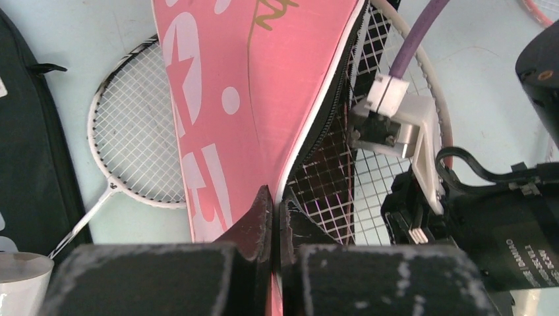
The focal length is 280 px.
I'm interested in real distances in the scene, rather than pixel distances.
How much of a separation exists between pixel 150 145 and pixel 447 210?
306 mm

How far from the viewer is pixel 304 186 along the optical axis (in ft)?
1.03

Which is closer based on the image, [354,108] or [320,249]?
[320,249]

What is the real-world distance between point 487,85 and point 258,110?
36.1 cm

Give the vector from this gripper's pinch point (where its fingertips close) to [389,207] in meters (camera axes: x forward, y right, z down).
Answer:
(0.018, 0.066, 0.011)

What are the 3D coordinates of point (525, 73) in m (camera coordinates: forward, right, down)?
(0.104, 0.091, -0.032)

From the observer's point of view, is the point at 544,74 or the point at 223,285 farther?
the point at 544,74

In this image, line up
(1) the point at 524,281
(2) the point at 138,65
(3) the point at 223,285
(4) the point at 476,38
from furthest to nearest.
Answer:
(4) the point at 476,38, (2) the point at 138,65, (1) the point at 524,281, (3) the point at 223,285

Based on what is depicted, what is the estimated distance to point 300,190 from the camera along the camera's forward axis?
316 mm

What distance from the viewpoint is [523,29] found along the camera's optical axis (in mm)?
373

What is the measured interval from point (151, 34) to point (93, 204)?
0.709ft

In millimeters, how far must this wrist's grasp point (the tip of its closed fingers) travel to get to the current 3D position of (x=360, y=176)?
217

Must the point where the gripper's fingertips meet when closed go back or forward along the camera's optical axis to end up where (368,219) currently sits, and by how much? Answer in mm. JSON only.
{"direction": "forward", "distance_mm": 188}

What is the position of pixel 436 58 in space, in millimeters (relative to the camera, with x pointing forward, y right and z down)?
(363, 201, -130)

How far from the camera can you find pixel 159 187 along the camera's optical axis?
1.075ft

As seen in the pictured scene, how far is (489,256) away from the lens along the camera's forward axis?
143 mm

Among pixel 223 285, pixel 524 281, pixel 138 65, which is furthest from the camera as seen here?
pixel 138 65

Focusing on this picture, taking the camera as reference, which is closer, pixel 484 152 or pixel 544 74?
pixel 544 74

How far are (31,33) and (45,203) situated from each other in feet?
0.68

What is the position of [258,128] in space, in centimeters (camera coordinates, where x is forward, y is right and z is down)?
(14.2, -1.1, -1.5)

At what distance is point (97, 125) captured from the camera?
32.9 cm

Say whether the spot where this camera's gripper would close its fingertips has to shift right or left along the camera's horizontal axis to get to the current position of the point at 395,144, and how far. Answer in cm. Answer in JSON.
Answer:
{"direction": "right", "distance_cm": 6.3}

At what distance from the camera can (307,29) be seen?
140 millimetres

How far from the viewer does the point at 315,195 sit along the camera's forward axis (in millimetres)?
317

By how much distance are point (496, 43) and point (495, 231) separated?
34.3cm

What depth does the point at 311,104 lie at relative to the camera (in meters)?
0.13

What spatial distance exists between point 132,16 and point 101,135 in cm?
15.5
